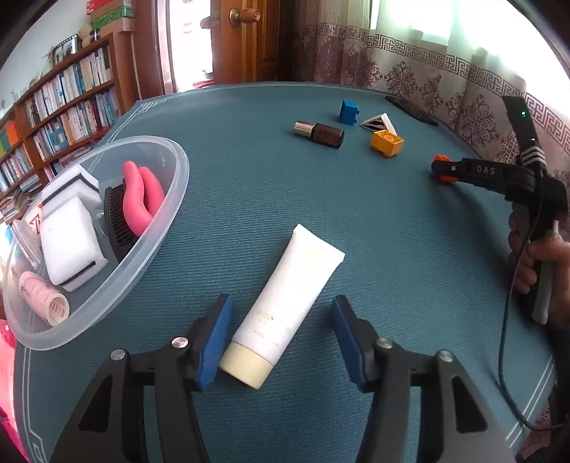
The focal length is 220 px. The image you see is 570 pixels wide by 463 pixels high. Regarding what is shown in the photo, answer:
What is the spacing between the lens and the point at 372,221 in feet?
0.557

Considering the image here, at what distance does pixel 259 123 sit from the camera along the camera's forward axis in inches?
11.06

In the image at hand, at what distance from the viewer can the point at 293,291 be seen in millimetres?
113

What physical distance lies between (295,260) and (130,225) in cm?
10.4

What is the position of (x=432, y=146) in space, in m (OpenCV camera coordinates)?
(0.252, -0.150, 0.298)

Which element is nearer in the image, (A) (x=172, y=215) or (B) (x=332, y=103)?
(A) (x=172, y=215)

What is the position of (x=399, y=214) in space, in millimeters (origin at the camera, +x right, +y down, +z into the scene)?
(102, -16, 178)

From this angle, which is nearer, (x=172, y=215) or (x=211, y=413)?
(x=211, y=413)

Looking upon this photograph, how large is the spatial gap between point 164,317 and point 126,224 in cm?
7.4

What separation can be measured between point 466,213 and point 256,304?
245 millimetres

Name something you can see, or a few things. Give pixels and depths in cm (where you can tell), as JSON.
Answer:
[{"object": "white cream tube", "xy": [286, 304], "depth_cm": 10.8}, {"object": "clear plastic bowl", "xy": [171, 199]}]

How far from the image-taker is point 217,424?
0.247 feet

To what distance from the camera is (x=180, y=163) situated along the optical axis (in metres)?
0.149

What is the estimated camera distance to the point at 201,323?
8.5cm

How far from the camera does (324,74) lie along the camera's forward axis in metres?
0.602

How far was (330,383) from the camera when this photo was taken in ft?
0.308

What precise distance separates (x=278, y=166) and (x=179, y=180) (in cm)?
10.2

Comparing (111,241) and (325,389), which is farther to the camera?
(111,241)
